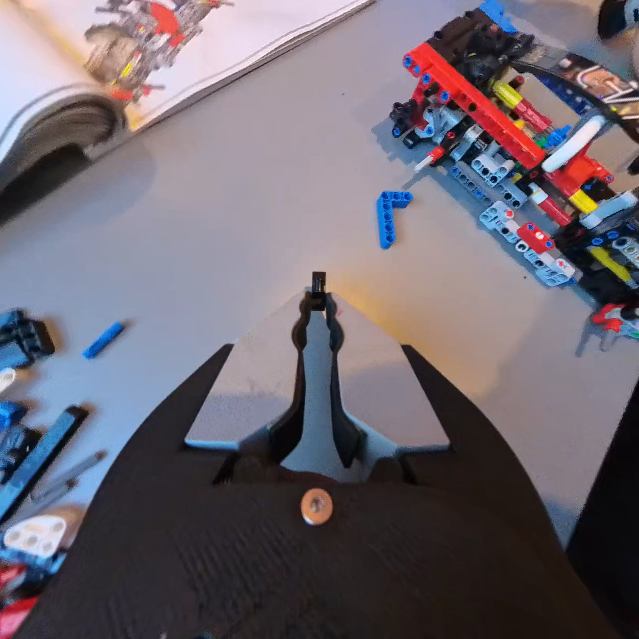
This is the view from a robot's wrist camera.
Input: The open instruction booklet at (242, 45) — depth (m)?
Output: Around 0.203 metres
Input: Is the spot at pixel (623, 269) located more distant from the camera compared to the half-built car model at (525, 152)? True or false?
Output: True
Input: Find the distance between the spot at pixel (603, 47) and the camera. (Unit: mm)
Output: Around 255 millimetres
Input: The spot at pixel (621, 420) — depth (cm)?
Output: Around 18.3 centimetres
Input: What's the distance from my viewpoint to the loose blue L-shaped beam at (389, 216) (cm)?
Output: Around 18.4 centimetres
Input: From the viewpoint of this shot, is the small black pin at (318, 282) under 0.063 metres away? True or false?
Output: False
